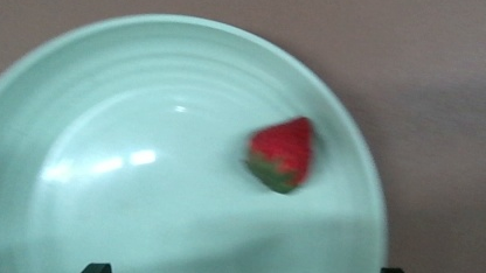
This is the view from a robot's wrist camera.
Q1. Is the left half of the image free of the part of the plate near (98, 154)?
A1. No.

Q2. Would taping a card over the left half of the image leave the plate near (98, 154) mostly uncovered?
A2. No.

